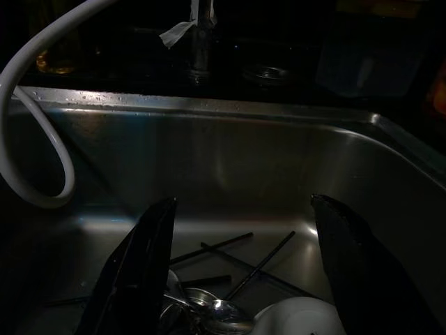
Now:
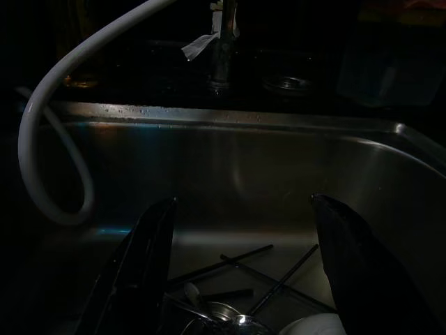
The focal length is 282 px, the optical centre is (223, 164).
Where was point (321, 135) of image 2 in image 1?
[299, 124]
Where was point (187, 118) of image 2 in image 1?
[165, 106]
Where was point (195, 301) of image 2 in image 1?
[174, 287]
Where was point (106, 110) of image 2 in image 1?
[84, 97]
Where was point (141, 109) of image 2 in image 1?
[120, 96]
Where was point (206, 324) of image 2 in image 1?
[183, 308]
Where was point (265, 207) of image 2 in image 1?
[245, 196]
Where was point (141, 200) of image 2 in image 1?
[120, 188]
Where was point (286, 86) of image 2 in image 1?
[266, 76]
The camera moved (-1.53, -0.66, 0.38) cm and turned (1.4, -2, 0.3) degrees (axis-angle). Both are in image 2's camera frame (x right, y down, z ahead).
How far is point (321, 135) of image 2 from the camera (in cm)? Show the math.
Same point in image 1: (299, 124)
Lens distortion: small
Corrected for the turn = (299, 124) rotated by (-1.4, 2, -0.3) degrees = (309, 130)
Shift in x = 309 − 321 = -12 px
Pixels from centre = 309 − 223 = 86 px
Depth = (focal length × move right − pixels from centre × move ahead) ÷ shift = (282 × (-1.53) − 86 × 0.38) ÷ (-12) = (-431.46 − 32.68) ÷ (-12) = -464.14 ÷ (-12) = 38.7 cm
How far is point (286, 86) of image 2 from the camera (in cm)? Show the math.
Same point in image 1: (266, 76)
Lens distortion: small
Corrected for the turn = (266, 76) rotated by (-1.4, 2, -0.3) degrees = (275, 83)
Shift in x = 275 − 286 = -11 px
Pixels from centre = 275 − 223 = 52 px
Depth = (focal length × move right − pixels from centre × move ahead) ÷ shift = (282 × (-1.53) − 52 × 0.38) ÷ (-11) = (-431.46 − 19.76) ÷ (-11) = -451.22 ÷ (-11) = 41.0 cm
